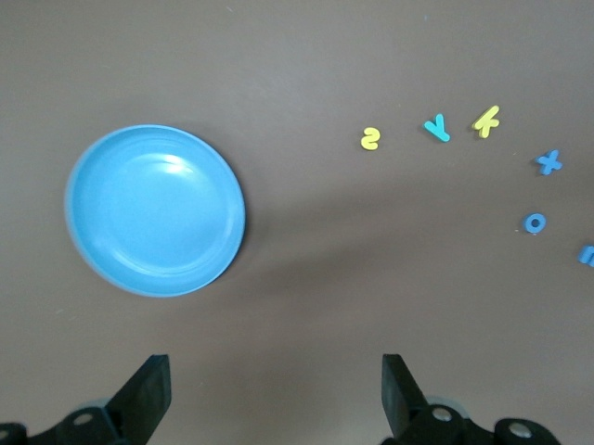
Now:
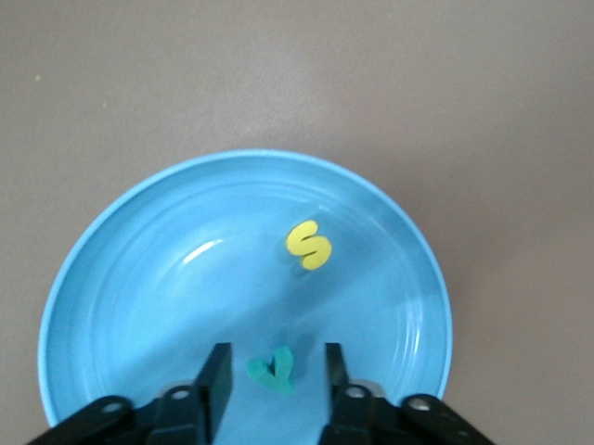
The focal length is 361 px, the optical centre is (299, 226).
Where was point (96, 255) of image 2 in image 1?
[104, 151]
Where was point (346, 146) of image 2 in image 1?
[229, 143]
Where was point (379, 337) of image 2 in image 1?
[214, 233]
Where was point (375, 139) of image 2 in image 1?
[244, 144]
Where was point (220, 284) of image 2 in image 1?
[152, 182]
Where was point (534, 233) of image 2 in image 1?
[310, 216]
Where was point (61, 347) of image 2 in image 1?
[80, 182]
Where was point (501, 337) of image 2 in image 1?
[278, 260]
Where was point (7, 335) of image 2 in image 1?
[60, 170]
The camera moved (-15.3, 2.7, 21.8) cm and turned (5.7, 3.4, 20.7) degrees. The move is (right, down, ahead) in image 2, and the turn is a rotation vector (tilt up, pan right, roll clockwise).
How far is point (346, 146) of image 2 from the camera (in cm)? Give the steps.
Same point in image 1: (229, 143)
Lens distortion: small
With the camera's turn undone = (229, 143) rotated by (-5.7, -3.4, -20.7) degrees = (189, 212)
Shift in x = 189 - 346 = -157 px
Pixels from centre = 189 - 299 = -110 px
Depth = (focal length * move right - pixels from centre * move ahead) / shift = (361 * (-15.3) - (-110) * 21.8) / (-157) = (-5523.3 - (-2398)) / (-157) = -3125.3 / (-157) = 19.9 cm
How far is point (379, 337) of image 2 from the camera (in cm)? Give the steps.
Same point in image 1: (214, 233)
Lens distortion: small
With the camera's turn undone = (214, 233) rotated by (-5.7, -3.4, -20.7) degrees = (205, 303)
Shift in x = 205 - 379 = -174 px
Pixels from centre = 205 - 299 = -94 px
Depth = (focal length * move right - pixels from centre * move ahead) / shift = (361 * (-15.3) - (-94) * 21.8) / (-174) = (-5523.3 - (-2049.2)) / (-174) = -3474.1 / (-174) = 20.0 cm
